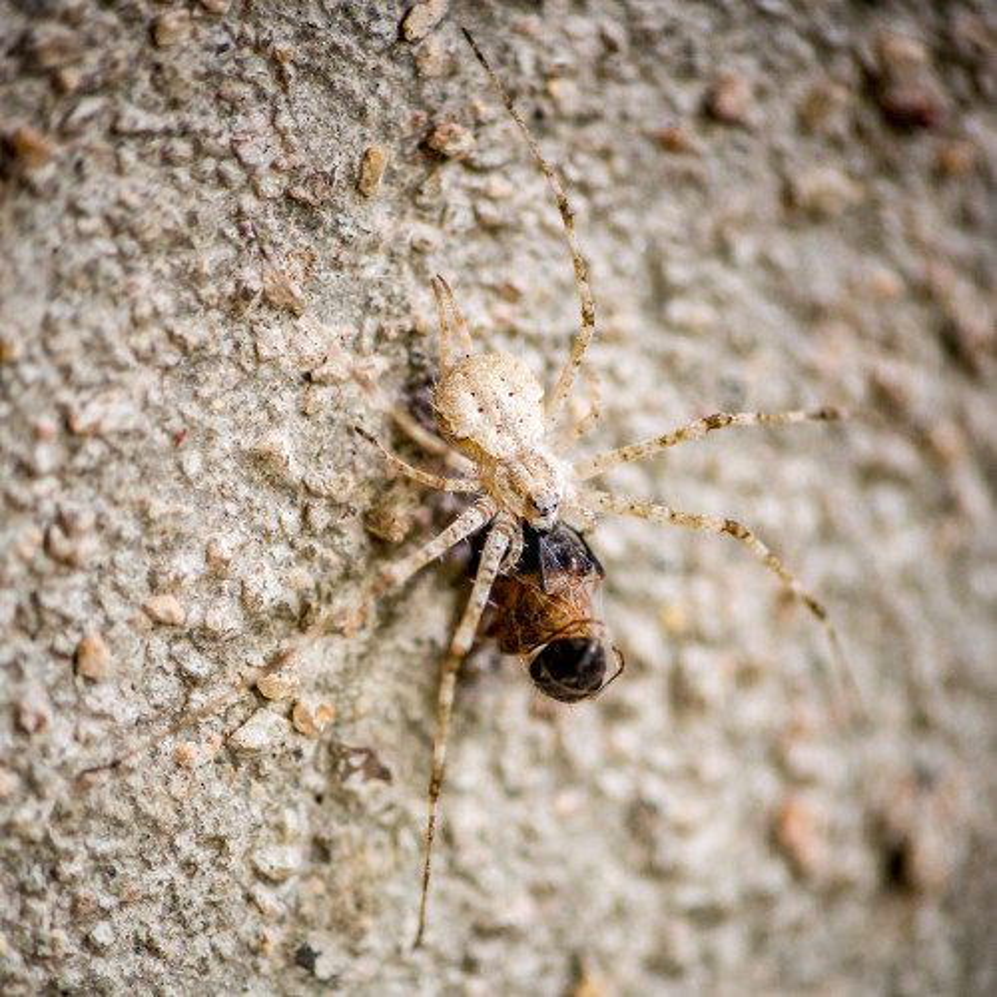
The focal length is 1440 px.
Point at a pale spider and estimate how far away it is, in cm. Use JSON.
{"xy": [507, 485], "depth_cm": 5.7}
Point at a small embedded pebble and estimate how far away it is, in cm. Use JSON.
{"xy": [262, 732], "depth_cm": 5.3}
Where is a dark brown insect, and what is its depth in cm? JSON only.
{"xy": [553, 615], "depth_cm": 5.4}
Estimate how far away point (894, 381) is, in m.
0.066
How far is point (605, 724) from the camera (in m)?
0.061
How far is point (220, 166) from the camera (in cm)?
5.1
